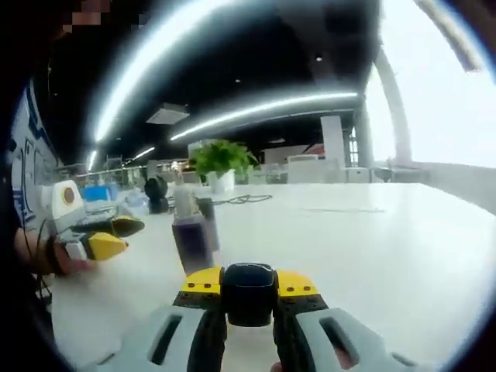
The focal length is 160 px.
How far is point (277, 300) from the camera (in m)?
0.071
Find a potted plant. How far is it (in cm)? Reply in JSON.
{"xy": [221, 158], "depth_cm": 83.8}
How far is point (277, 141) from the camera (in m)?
4.940
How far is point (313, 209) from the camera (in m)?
0.448
